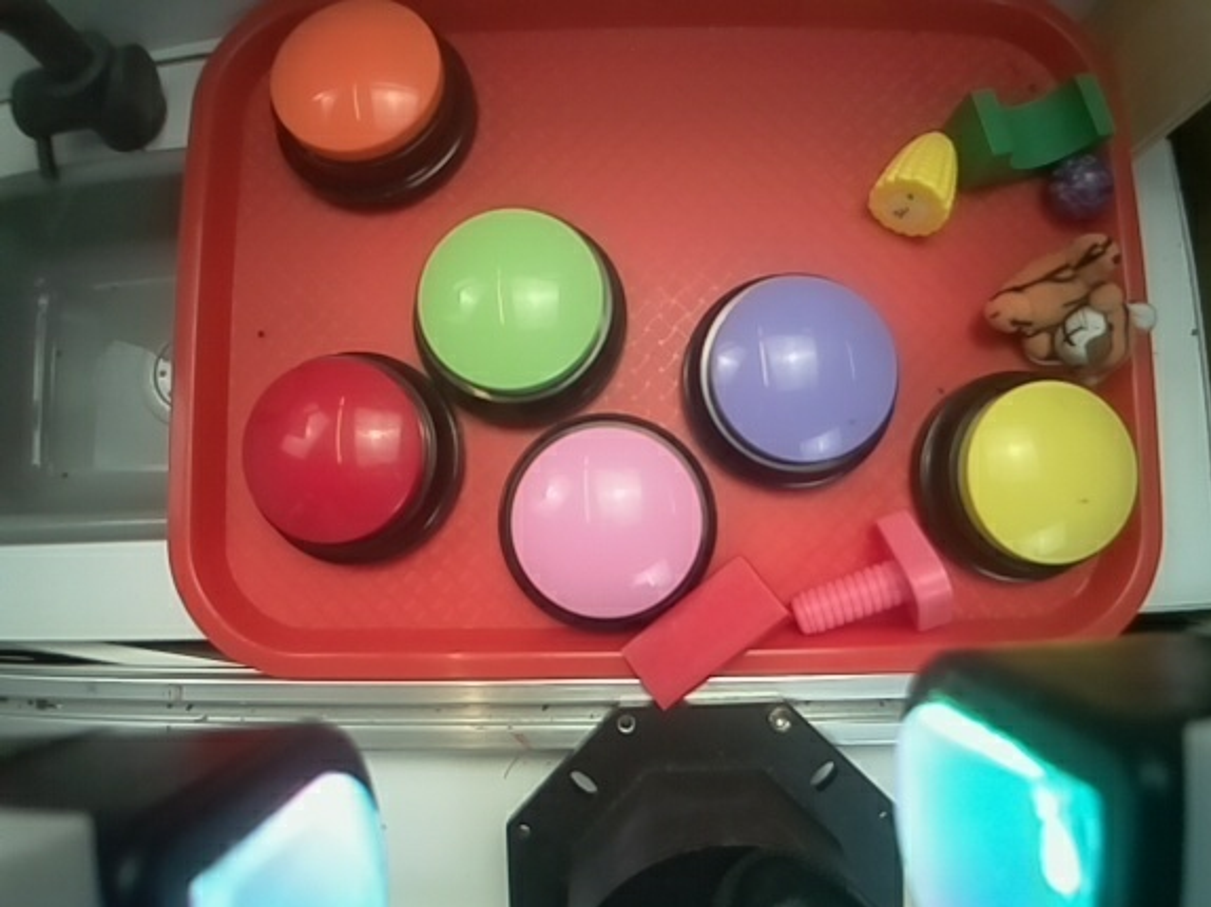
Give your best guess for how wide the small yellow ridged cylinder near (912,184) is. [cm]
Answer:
Edge to edge, the small yellow ridged cylinder near (912,184) spans 4.1 centimeters.
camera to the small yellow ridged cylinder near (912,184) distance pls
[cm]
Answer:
The small yellow ridged cylinder near (912,184) sits 26.8 centimeters from the camera.
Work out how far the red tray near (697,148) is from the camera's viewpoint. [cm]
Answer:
In camera coordinates, the red tray near (697,148) has a depth of 29.5 centimeters.
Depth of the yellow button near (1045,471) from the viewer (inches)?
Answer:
The yellow button near (1045,471) is at a depth of 10.0 inches.
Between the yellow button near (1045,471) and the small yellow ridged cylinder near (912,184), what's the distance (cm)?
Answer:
The distance separating the yellow button near (1045,471) and the small yellow ridged cylinder near (912,184) is roughly 12.3 centimeters.
